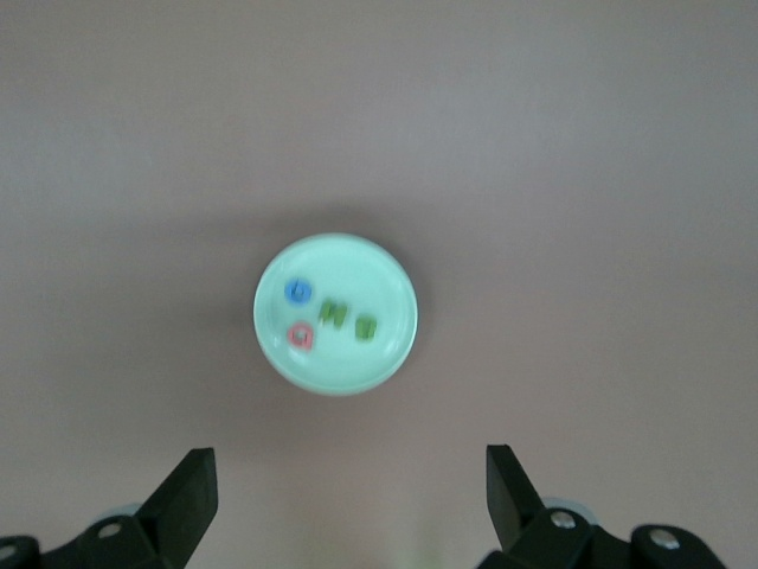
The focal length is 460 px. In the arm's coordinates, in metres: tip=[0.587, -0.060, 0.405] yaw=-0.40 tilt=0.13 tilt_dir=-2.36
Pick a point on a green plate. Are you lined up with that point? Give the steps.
Green plate: pixel (379, 280)
Going straight down, the gripper lands at: (385, 259)
Offset right in the image ≈ -0.008 m
Offset up in the image ≈ -0.028 m
Image right, in the arm's axes = (cos(yaw), sin(yaw)) = (cos(-0.40), sin(-0.40)) = (0.921, -0.389)
Image up, in the arm's axes = (-sin(yaw), cos(yaw)) = (0.389, 0.921)
Move = offset right × image right + offset up × image up = -0.008 × (0.921, -0.389) + (-0.028) × (0.389, 0.921) = (-0.018, -0.023) m
New position = tip + move = (0.587, -0.060) + (-0.018, -0.023) = (0.569, -0.083) m
Distance to move = √((-0.018)² + (-0.023)²) = 0.029 m
Lined up (within 0.02 m)? 0.029 ≥ 0.02, so no
